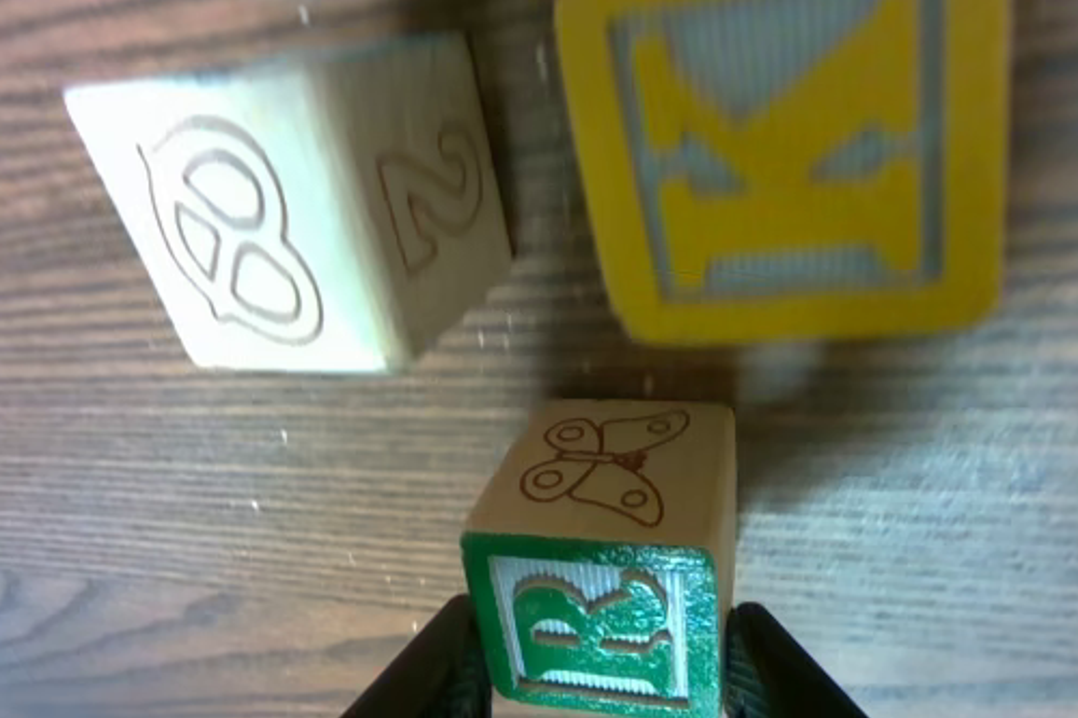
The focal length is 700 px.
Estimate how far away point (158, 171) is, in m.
0.068
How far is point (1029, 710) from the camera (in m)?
0.114
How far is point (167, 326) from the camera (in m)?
0.124
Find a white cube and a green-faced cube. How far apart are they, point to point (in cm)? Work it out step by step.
White cube: at (298, 169), depth ≈ 6.4 cm
Green-faced cube: at (600, 533), depth ≈ 7.8 cm
Difference in the image plane ≈ 4.5 cm
Depth difference = 7.8 - 6.4 = 1.4 cm
Distance = √(difference in the image plane² + depth difference²) = √(4.5² + 1.4²) = 4.7 cm
